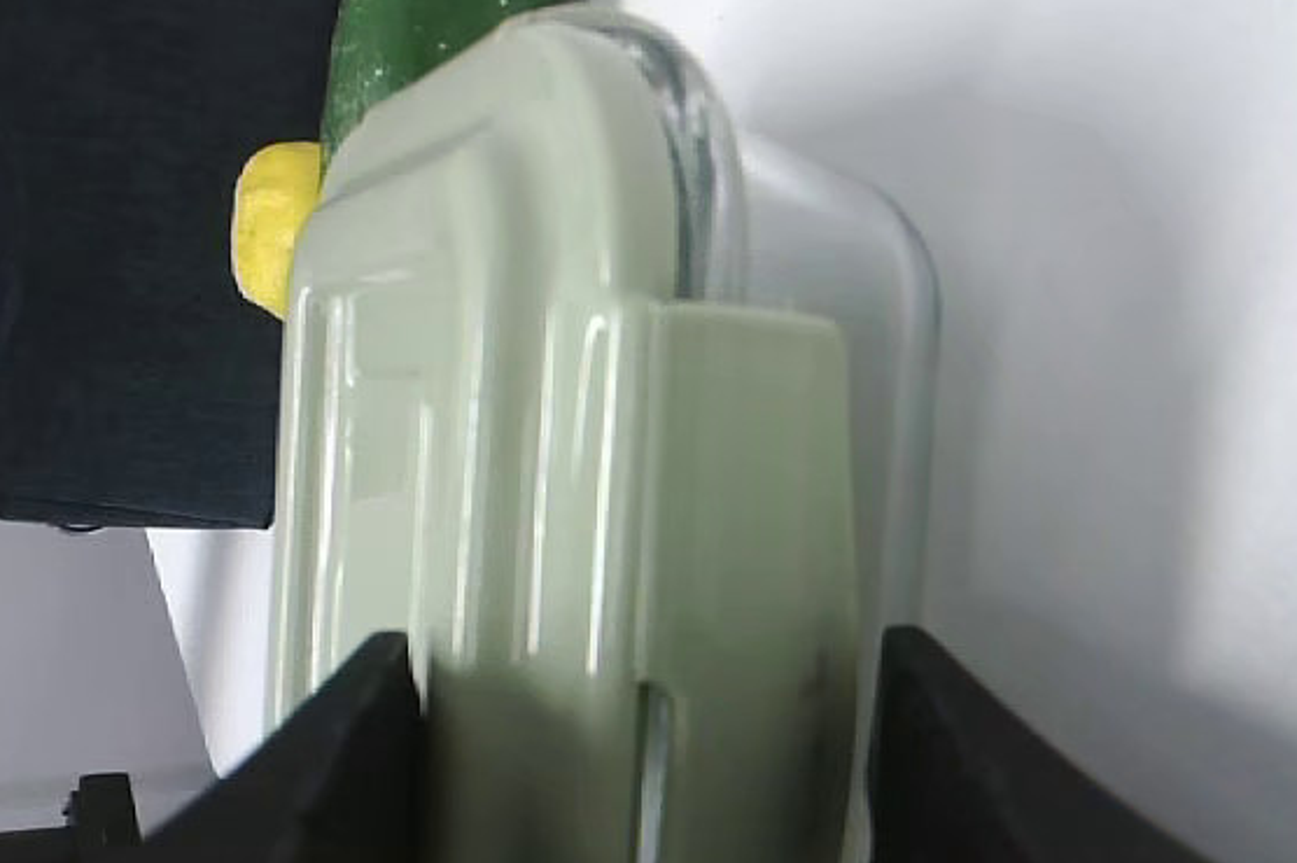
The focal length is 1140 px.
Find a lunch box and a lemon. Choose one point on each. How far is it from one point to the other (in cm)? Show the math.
Lunch box: at (530, 467), depth ≈ 10.6 cm
Lemon: at (269, 218), depth ≈ 27.5 cm
Offset across the image ≈ 10.0 cm
Depth offset = 27.5 - 10.6 = 16.9 cm
Straight-line distance = √(offset across the image² + depth offset²) = √(10.0² + 16.9²) = 19.6 cm
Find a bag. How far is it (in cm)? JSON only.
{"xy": [87, 232], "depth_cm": 33.7}
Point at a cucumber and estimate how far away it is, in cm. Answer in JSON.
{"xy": [428, 8], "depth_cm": 21.2}
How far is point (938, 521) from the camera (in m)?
0.140
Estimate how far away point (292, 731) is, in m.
0.094
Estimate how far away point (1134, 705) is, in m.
0.116
